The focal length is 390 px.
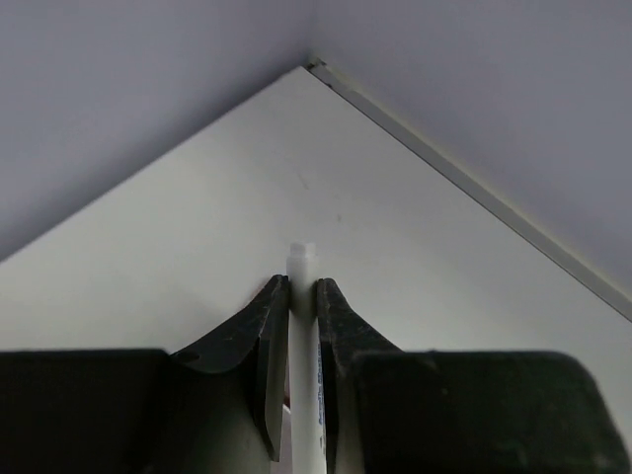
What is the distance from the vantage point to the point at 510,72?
37.9 cm

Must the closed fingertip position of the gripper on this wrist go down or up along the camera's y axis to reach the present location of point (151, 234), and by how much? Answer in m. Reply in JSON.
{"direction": "up", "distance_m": 0.024}

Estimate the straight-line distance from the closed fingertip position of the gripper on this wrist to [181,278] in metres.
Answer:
0.241

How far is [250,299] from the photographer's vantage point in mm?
359

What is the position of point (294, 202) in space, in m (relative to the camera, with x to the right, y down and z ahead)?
(-0.026, -0.042, 0.412)

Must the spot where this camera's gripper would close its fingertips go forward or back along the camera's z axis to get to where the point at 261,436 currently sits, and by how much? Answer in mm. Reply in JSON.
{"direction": "back", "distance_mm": 72}

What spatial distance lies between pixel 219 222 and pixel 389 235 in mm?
177

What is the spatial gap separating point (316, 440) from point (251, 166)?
32.1 centimetres

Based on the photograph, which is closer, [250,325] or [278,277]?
[250,325]

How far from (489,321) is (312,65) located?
404mm

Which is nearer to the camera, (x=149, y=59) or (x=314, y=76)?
(x=149, y=59)

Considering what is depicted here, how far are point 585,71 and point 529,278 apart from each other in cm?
20.7

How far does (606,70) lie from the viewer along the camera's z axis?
1.062ft

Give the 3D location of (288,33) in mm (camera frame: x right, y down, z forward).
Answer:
(-36, -254, 466)

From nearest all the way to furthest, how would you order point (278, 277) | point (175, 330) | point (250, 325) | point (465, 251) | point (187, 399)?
point (187, 399) → point (250, 325) → point (278, 277) → point (175, 330) → point (465, 251)

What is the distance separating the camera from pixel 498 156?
0.447 m

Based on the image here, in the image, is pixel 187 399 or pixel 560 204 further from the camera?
pixel 560 204

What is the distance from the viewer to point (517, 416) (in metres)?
0.030

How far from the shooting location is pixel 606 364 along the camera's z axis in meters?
0.388

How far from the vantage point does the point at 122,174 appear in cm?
40.8

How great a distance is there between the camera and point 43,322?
1.059 feet

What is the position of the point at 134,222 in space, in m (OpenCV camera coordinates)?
(-0.178, -0.019, 0.373)

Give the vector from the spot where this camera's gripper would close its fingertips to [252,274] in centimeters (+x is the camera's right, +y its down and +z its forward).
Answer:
(-5.8, 1.4, 22.0)

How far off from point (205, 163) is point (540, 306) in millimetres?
387

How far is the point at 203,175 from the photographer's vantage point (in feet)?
1.337

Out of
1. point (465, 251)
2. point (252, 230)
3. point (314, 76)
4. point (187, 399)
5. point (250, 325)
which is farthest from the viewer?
point (314, 76)

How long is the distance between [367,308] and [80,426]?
35.3cm
